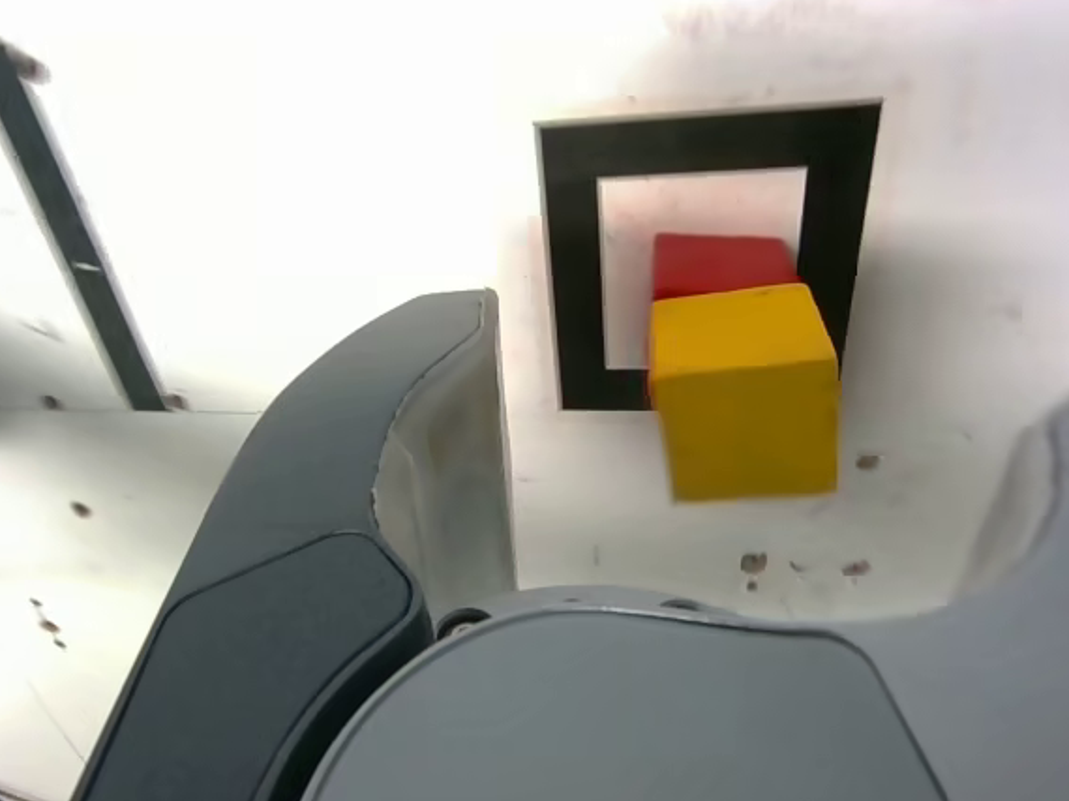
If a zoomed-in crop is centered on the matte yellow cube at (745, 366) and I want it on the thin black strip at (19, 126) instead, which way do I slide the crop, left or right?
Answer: left
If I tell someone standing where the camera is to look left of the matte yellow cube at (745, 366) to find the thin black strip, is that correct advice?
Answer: yes
